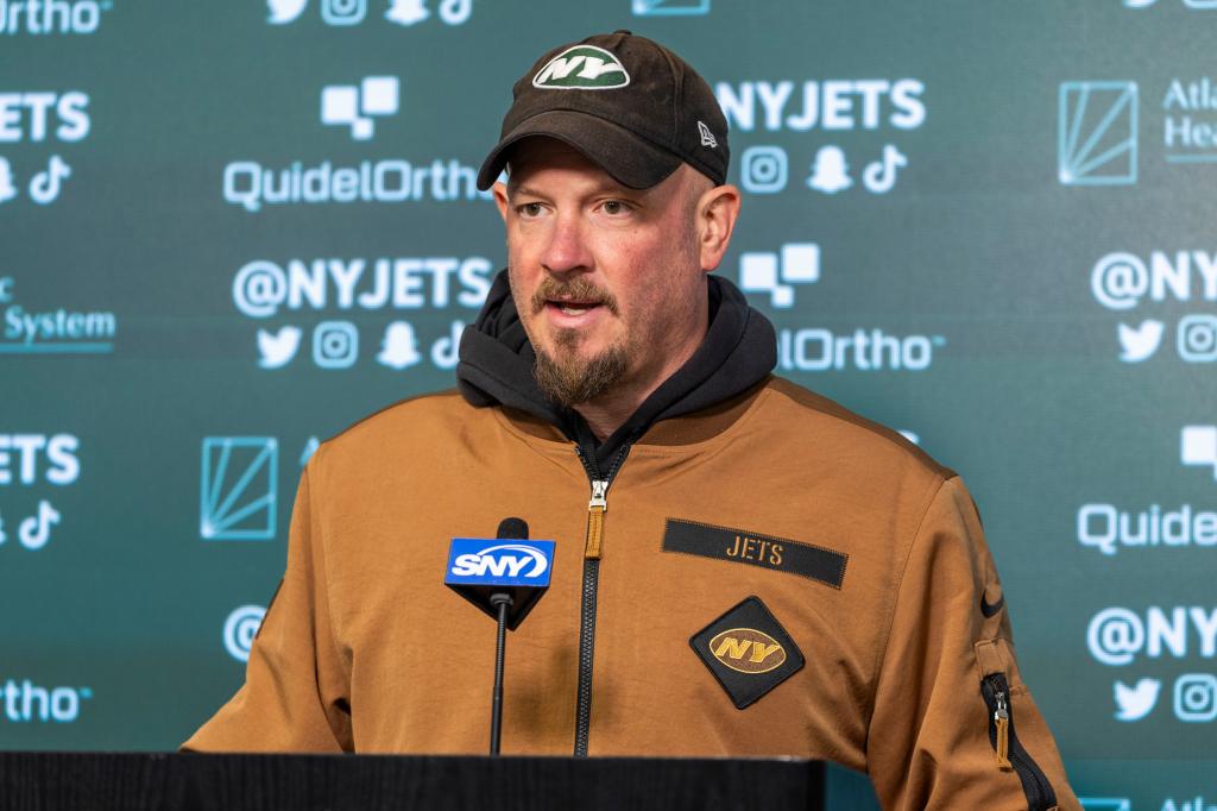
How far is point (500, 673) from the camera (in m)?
4.72
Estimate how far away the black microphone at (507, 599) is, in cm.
472.8
